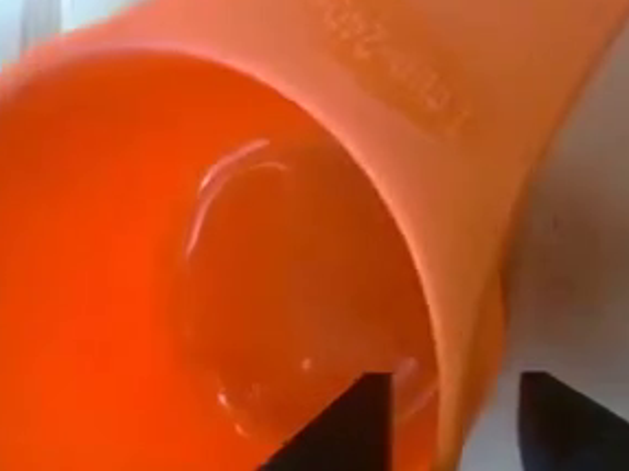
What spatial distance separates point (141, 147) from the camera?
0.400 ft

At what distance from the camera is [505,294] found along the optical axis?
0.402 feet

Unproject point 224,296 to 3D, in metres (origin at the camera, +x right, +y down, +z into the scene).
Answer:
(-0.017, 0.012, 0.140)

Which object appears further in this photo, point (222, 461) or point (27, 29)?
point (27, 29)

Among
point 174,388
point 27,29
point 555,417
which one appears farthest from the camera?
point 27,29

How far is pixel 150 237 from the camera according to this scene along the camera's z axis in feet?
0.444

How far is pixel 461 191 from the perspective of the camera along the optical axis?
0.085 meters

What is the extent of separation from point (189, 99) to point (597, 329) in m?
0.077

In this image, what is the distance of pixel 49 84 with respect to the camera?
9.9 centimetres

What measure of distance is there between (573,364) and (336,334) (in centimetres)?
4.3

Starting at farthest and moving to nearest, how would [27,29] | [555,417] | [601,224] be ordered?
[27,29] → [601,224] → [555,417]

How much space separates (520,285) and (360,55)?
2.19 inches

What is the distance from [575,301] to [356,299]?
0.038 meters

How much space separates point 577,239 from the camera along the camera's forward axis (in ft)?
0.380

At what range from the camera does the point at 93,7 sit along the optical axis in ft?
0.544

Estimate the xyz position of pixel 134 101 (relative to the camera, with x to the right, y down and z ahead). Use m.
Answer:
(-0.026, -0.020, 0.110)

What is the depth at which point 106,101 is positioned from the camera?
4.25 inches

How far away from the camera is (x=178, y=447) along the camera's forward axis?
131 millimetres

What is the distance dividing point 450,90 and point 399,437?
0.196 feet

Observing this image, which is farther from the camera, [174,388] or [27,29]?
[27,29]

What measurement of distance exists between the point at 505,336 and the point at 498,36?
0.052 m

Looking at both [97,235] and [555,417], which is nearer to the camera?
[555,417]

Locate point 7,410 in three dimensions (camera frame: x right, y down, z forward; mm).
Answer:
(-49, 28, 119)
